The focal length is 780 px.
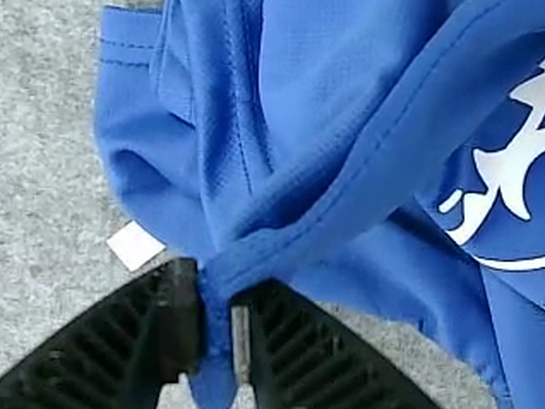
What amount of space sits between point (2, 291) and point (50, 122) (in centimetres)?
6.2

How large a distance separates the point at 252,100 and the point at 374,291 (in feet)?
0.251

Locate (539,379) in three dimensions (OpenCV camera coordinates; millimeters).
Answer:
(77, 51, 235)

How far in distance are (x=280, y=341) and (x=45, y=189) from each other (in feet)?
0.556

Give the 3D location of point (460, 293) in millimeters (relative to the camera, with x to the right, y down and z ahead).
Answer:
(58, 27, 245)

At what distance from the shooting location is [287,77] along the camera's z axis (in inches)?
8.05

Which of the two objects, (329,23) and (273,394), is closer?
(273,394)

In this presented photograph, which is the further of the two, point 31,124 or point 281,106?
point 31,124

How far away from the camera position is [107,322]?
0.374ft

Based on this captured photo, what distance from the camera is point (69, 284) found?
26.8 cm

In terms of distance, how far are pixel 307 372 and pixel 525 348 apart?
0.148m

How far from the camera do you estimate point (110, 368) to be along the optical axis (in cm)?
10.4

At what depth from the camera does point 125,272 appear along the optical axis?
26.7 cm

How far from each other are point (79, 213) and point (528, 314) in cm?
14.6

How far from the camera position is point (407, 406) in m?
0.097

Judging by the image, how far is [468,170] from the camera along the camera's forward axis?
0.722 feet

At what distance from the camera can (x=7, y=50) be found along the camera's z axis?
0.251 metres

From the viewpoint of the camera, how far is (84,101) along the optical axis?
0.254 metres

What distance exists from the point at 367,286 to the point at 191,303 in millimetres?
133

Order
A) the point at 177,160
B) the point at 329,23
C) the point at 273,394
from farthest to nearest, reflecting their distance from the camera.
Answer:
the point at 177,160 → the point at 329,23 → the point at 273,394

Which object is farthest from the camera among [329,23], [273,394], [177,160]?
[177,160]

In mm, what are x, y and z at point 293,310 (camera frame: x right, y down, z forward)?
(3, 16, 118)
